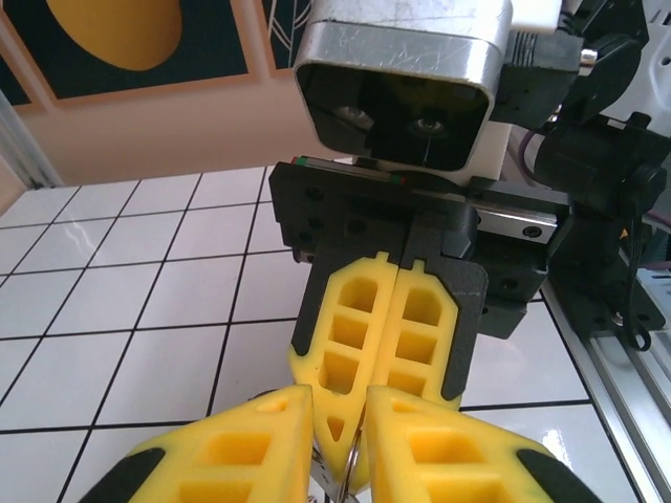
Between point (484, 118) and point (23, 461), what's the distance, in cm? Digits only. 42
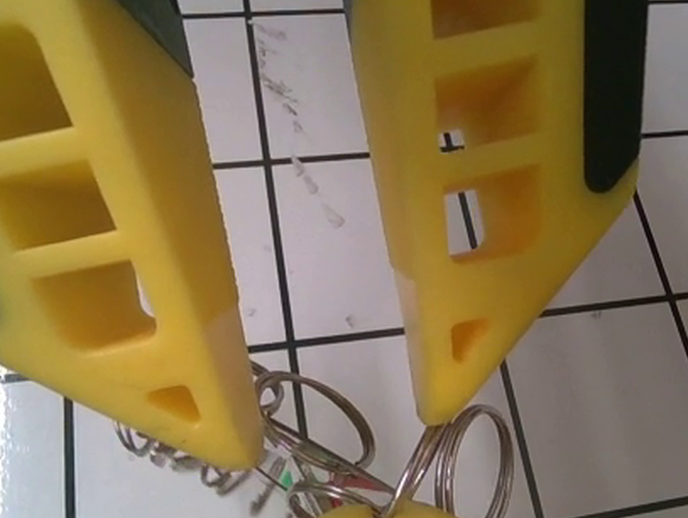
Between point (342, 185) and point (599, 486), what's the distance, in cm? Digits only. 19
